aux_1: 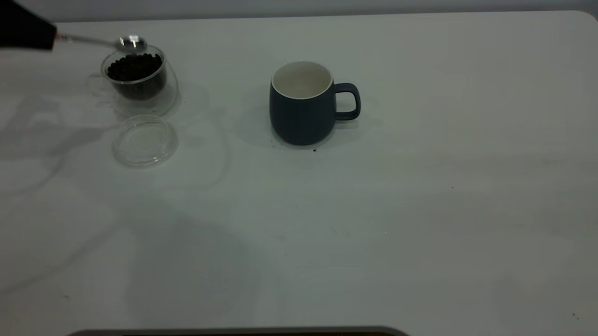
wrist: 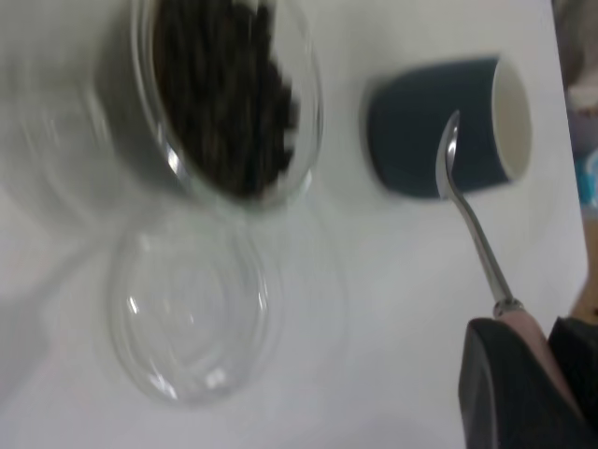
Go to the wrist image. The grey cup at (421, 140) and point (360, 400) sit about 7.0 inches from each other.
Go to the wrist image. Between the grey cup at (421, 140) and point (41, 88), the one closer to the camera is point (41, 88).
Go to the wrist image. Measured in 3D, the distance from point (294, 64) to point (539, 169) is 19.4 inches.
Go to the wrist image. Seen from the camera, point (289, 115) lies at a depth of 8.7 inches.
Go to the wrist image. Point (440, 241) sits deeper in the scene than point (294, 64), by 5.7 inches.
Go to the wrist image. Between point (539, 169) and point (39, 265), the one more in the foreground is point (39, 265).
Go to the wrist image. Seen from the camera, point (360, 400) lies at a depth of 15.1 inches.
